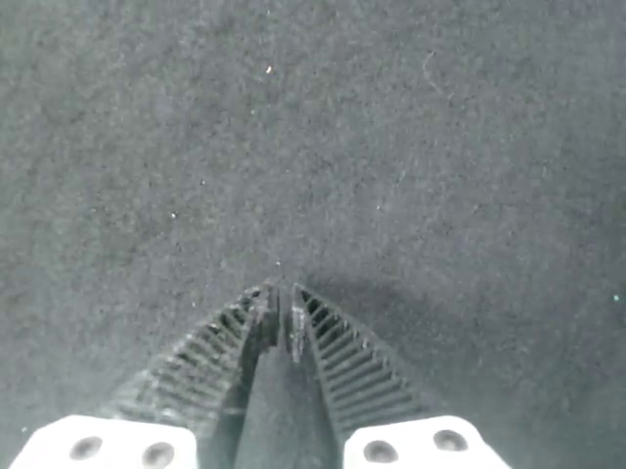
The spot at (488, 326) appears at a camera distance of 0.134 m.
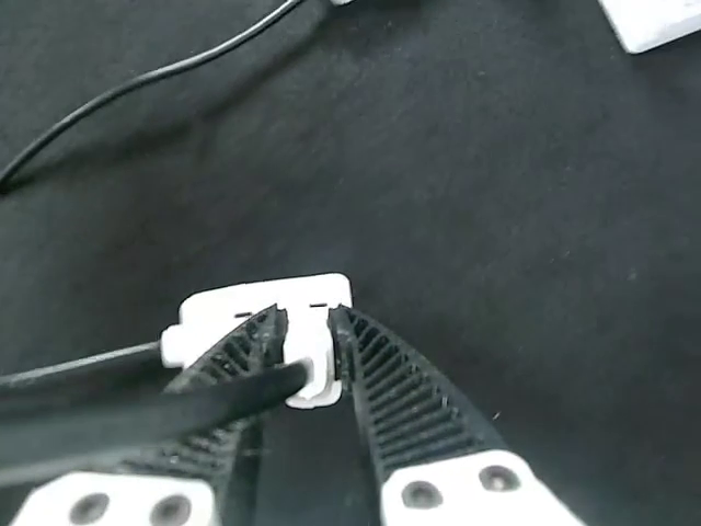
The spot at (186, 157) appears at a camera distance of 0.169 m.
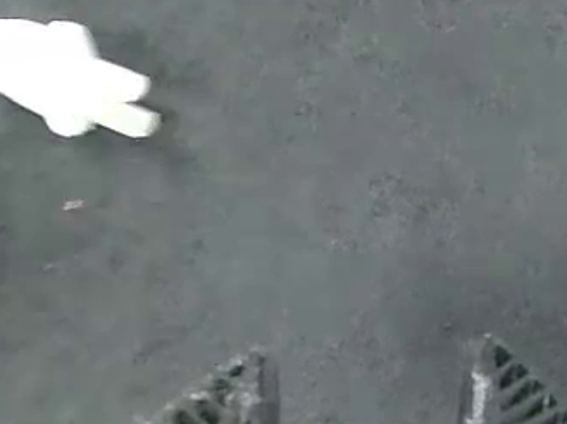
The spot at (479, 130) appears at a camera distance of 0.176 m.
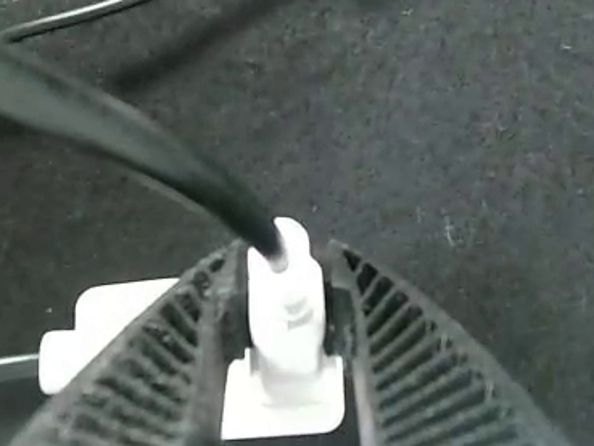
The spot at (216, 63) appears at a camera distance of 0.156 m.
